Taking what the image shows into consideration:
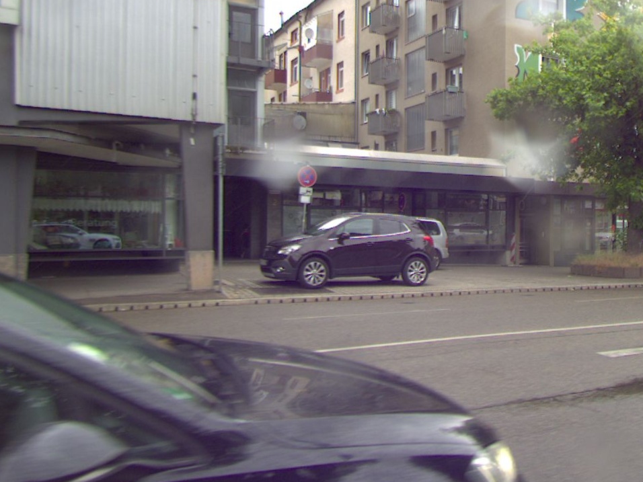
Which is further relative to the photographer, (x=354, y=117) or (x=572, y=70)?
(x=354, y=117)

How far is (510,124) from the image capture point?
1054 inches

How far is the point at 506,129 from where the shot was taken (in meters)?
26.7

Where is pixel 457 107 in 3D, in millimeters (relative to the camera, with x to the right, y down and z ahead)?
(6177, -5828, 29294)

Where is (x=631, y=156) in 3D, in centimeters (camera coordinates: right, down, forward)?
(960, -249, 1936)

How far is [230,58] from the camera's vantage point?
21.4 meters

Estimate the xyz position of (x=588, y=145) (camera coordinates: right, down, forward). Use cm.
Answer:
(811, -279, 1917)

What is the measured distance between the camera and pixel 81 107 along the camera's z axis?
42.2ft

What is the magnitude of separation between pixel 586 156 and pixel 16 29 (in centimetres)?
1479

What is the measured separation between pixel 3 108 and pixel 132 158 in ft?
13.0

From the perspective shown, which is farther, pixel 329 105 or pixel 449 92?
pixel 329 105

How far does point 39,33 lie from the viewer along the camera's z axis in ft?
41.1

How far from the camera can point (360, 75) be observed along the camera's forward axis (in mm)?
39450

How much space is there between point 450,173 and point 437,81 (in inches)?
370

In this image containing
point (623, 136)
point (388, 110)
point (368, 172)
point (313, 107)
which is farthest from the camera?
point (313, 107)

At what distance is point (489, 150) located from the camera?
27.5 m

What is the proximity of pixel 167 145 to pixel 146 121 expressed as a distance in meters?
3.38

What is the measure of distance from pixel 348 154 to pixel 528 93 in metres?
7.31

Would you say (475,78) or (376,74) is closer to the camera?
(475,78)

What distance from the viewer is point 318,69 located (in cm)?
4593

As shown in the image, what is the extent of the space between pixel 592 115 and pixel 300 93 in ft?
98.4

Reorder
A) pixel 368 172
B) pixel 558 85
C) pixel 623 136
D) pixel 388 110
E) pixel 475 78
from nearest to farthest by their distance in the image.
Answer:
1. pixel 558 85
2. pixel 623 136
3. pixel 368 172
4. pixel 475 78
5. pixel 388 110

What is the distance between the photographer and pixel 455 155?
25.7 m
